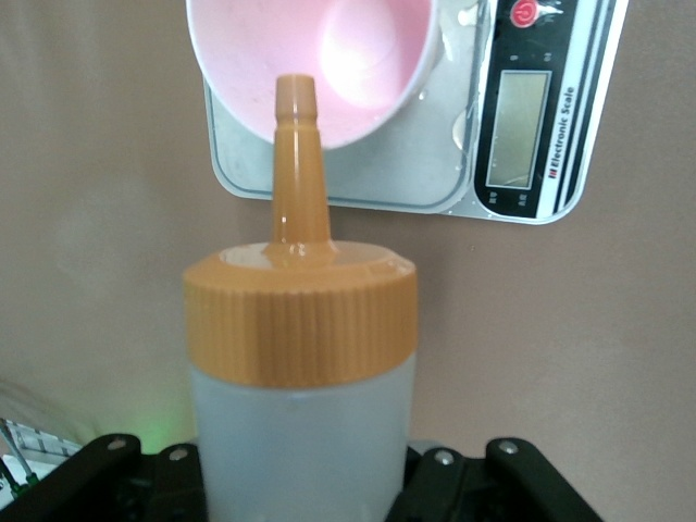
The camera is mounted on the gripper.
How much depth separates the sauce bottle seen at (299, 359) from the scale seen at (522, 121)? Measure in centimeters. 13.5 centimeters
Tell me the distance between the sauce bottle seen at (299, 359) and the thin nozzle seen at (297, 164). Measure in centimeters. 3.8 centimeters
Estimate the extra distance from the camera to the surface at (563, 452) compared with the pink cup seen at (326, 64). Measure in centimeters. 7.8 centimeters
How far is the surface at (77, 250) beyond the thin nozzle seen at (297, 164) as seen from the camera? Measure in centimeters. 28.3 centimeters
